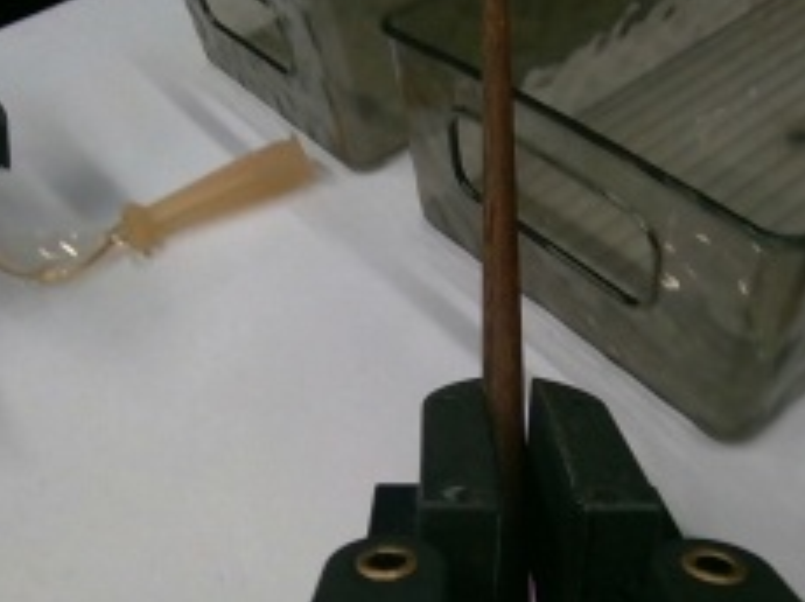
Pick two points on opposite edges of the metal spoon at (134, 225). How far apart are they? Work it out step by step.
Real size ≈ 13.4 cm
Edges: (6, 271), (309, 163)
Size in pixels = √((309 - 6)² + (271 - 163)²) = 322 px
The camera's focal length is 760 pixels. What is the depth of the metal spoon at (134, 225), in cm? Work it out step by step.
Depth = focal length · real size / size in pixels = 760 · 13.4 / 322 = 31.6 cm
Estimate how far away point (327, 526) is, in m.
0.21
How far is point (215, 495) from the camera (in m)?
0.23
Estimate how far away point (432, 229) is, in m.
0.29
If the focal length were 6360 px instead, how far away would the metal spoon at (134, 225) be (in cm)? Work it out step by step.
Depth = focal length · real size / size in pixels = 6360 · 13.4 / 322 = 264.7 cm
